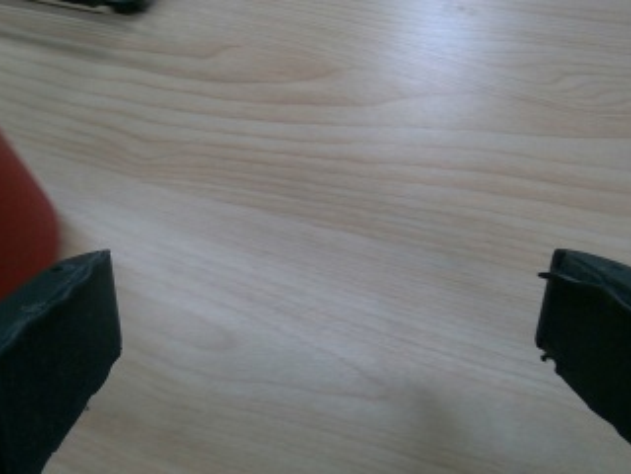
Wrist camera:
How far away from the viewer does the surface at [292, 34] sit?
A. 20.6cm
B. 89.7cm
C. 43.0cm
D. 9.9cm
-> A
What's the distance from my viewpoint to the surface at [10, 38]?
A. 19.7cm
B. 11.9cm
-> A
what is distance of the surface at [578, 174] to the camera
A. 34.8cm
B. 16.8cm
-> B
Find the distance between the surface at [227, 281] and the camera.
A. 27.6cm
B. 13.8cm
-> B
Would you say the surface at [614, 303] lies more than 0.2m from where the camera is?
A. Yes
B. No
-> B
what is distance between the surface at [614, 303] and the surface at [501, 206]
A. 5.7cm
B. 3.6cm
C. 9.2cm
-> C
